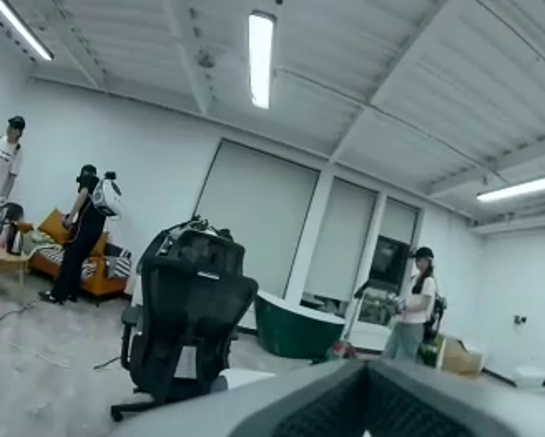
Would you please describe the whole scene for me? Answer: This is a tilted view of a bright room with white walls, a pale ribbed ceiling and long strip lights. A black office chair stands near the middle, with a dark green bathtub behind it and an orange sofa to the left. A few people in dark caps are standing around the room, some of them wearing backpacks.
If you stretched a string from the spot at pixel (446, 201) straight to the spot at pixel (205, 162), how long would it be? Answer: 3.70 m
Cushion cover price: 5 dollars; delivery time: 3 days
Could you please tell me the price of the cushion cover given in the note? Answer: It is 5 dollars.
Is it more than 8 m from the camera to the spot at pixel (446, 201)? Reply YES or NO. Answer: NO
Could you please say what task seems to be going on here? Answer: It's unclear, but people wearing backpacks seem to be working around the room.
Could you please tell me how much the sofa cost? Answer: Sorry, the photo can't show its price.
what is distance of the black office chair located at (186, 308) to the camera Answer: 1.10 m
